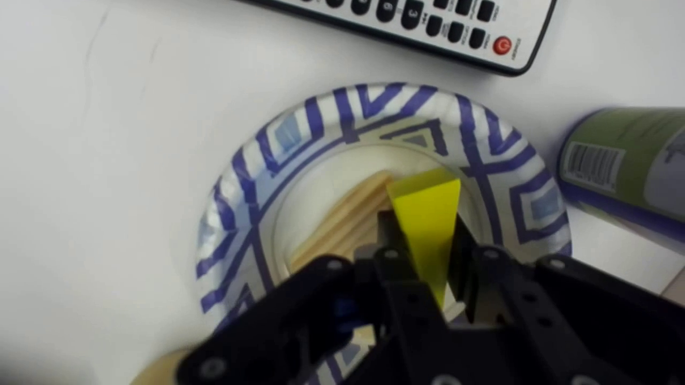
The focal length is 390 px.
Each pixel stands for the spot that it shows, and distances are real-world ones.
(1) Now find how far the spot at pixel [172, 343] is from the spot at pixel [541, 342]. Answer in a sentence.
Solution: That's roughly 180mm.
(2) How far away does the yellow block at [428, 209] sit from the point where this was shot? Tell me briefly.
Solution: Estimated at 145mm.
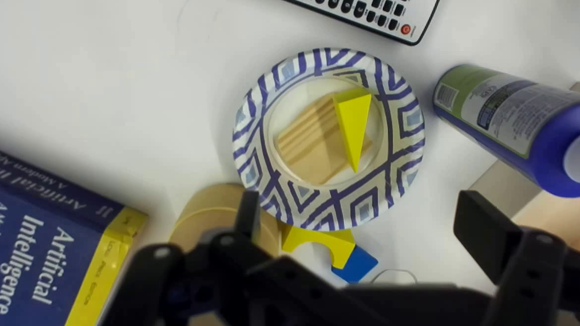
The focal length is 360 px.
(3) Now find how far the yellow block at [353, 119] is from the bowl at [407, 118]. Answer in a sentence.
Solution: That's roughly 42mm.
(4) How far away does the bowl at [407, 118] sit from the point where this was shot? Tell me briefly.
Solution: Estimated at 280mm.
